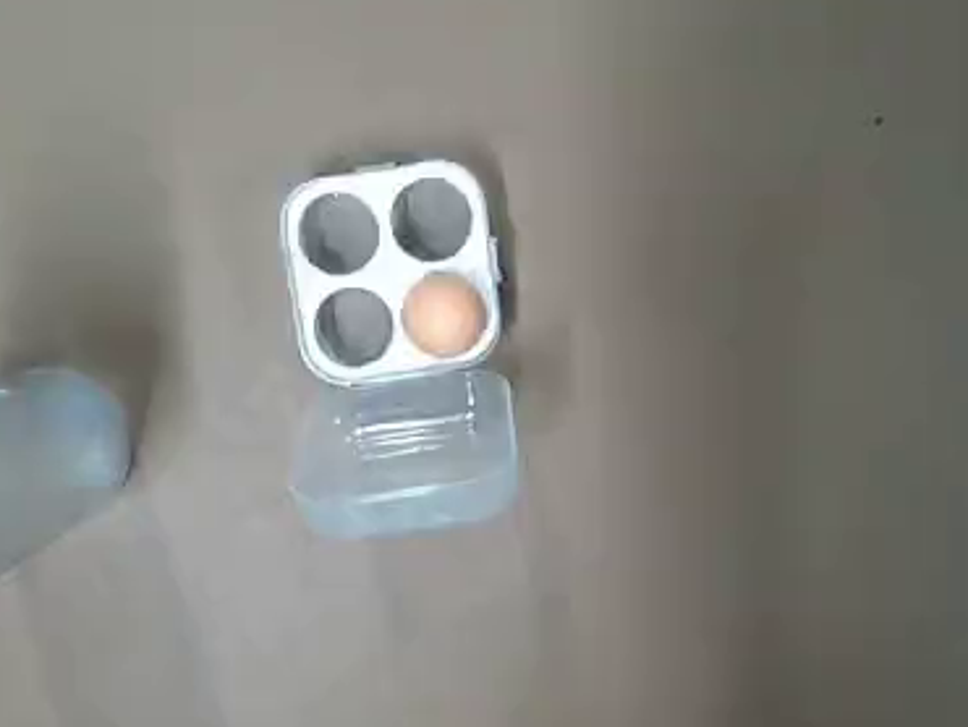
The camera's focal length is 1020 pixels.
How far does the egg holder at 406,448 lie from the point of view of this shot? Measure in centimeters.
Answer: 53cm
Planning a pinch grasp: is the egg holder at 406,448 narrower than the 22cm finger gap?
Answer: yep
how wide the egg box at 372,231 is? Measure in centimeters.
Answer: 10cm
Compute the depth of the egg box at 372,231 in camera coordinates. Measure in centimeters.
Answer: 52cm
